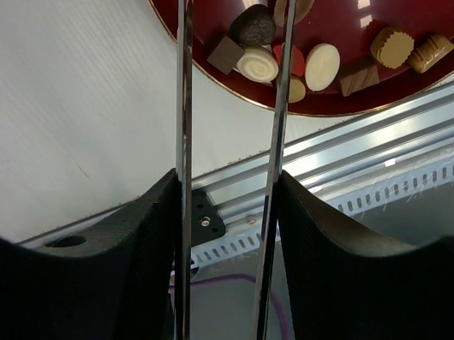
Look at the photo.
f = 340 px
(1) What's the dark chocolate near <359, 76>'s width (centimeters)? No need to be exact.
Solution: It measures about 2 centimeters.
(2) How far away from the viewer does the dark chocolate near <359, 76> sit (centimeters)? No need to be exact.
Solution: Somewhere near 28 centimeters.
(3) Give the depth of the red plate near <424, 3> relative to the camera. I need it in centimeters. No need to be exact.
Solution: It's 26 centimeters away.
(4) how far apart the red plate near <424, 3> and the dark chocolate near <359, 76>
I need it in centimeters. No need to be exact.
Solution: Just about 7 centimeters.
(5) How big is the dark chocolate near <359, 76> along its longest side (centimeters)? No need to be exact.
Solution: I'd put the dark chocolate near <359, 76> at 3 centimeters.
